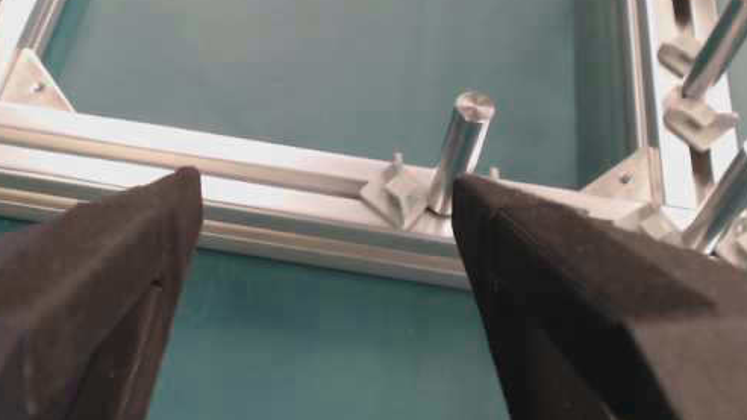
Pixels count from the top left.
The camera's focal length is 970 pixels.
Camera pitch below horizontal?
56 degrees
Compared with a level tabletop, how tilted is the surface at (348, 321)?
0 degrees
